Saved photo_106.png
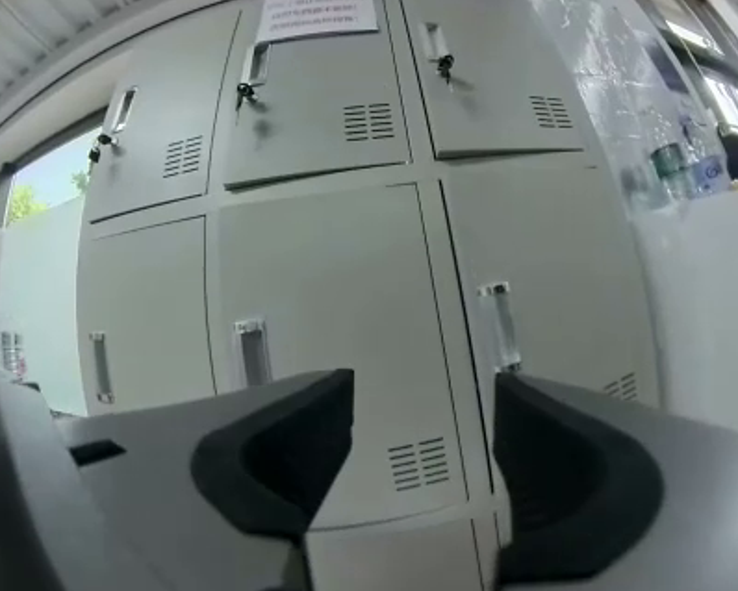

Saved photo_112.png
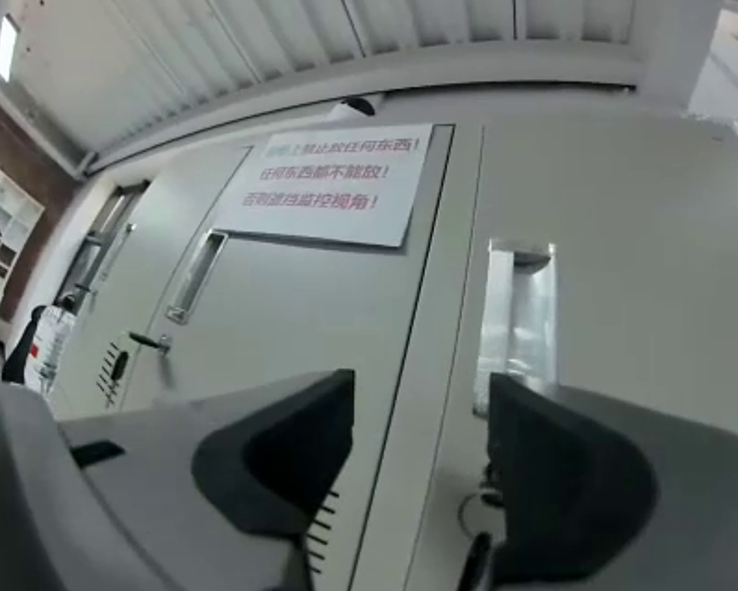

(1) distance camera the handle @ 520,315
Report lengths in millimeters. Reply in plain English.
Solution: About 151 millimetres from the camera.
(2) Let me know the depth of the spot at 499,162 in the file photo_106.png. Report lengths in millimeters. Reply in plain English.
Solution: About 326 millimetres.
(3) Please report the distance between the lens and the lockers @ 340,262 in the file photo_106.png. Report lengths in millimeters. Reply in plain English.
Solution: About 336 millimetres from the camera.
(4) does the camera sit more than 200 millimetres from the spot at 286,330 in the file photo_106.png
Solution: Yes
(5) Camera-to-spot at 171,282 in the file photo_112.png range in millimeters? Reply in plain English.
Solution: It's roughly 300 millimetres from the lens.
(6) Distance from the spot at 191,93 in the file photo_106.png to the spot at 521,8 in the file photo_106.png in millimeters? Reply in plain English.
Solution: It's about 670 millimetres.
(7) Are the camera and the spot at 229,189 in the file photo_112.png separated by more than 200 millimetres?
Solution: Yes
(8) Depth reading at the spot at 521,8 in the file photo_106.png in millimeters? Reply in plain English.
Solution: The depth is 328 millimetres.
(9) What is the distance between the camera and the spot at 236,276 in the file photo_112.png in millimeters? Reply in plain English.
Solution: The spot at 236,276 in the file photo_112.png sits about 252 millimetres away.
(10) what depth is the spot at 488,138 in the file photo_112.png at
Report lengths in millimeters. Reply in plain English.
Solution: Around 218 millimetres.
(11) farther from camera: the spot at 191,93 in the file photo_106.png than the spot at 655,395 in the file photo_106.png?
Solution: Yes
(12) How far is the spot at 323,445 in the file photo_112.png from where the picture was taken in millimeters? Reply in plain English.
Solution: Close to 86 millimetres.
